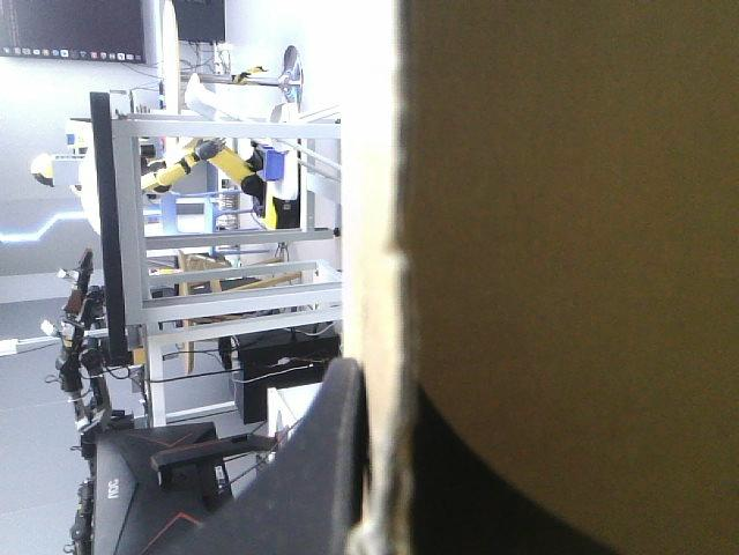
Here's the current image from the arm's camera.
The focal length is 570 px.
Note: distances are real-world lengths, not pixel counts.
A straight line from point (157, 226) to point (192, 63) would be 167.0 cm long.
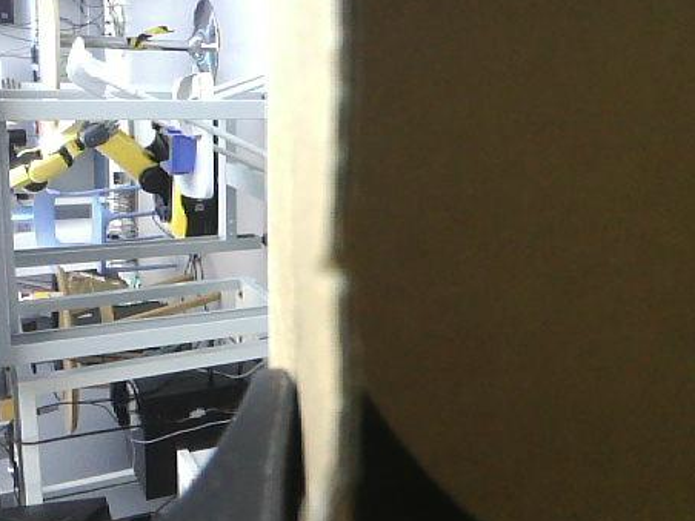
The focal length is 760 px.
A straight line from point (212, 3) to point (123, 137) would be 70.7 cm long.
